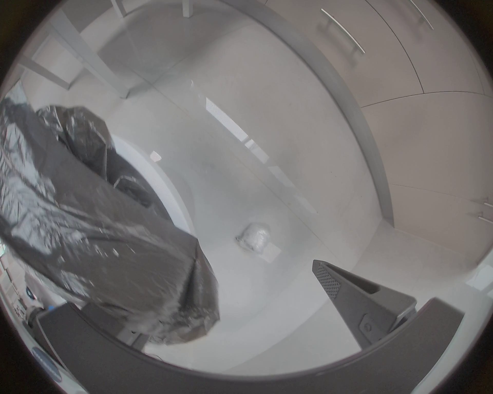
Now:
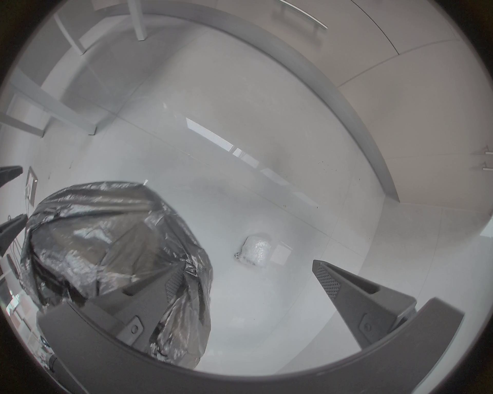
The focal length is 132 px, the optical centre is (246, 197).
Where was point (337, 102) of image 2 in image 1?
[357, 120]
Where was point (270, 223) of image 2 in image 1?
[273, 216]
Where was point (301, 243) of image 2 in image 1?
[296, 240]
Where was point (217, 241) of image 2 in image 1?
[222, 221]
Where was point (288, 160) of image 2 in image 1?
[301, 163]
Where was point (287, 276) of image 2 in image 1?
[276, 269]
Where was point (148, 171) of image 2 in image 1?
[172, 145]
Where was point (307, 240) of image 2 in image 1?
[301, 240]
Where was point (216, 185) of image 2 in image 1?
[233, 171]
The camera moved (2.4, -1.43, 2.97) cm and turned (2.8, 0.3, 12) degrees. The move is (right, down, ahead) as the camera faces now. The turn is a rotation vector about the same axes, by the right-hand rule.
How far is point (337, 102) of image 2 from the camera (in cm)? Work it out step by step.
Match in image 1: (357, 120)
Lens distortion: too large to triangulate
Depth by eye ≈ 35.7 cm
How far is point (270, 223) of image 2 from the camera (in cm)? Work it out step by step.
Match in image 1: (273, 216)
Lens distortion: small
Corrected for the turn = (273, 216) rotated by (-2.8, -0.3, -12) degrees = (277, 217)
Shift in x = 277 - 270 = 7 px, too small to triangulate
Depth by eye ≈ 36.4 cm
